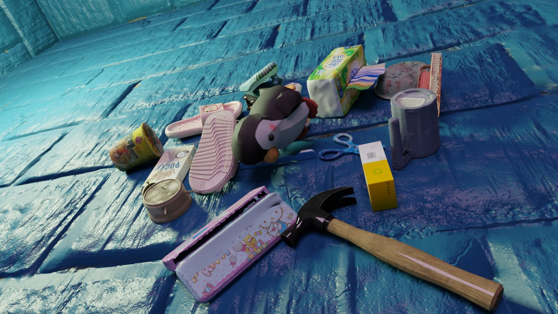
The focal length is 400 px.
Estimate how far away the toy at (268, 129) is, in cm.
82.0
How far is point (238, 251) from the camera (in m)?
0.632
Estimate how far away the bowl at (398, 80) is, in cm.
96.8
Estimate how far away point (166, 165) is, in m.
0.917
